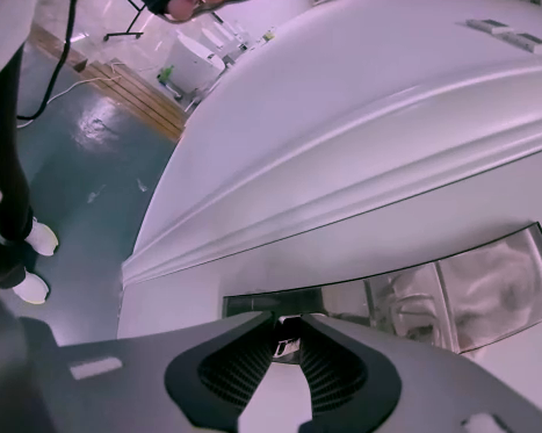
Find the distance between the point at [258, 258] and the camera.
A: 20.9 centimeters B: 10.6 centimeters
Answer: A
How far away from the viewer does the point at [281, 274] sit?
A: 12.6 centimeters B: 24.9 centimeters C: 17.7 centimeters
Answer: C
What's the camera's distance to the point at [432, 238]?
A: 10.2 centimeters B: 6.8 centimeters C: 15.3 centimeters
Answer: A
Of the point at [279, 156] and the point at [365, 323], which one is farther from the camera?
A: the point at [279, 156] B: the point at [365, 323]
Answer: A
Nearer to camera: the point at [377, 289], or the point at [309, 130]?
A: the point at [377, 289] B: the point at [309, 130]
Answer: A
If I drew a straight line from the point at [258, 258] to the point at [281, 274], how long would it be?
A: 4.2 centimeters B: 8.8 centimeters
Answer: A
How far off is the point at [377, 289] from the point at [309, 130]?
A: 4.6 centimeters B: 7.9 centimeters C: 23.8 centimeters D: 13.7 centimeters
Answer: C
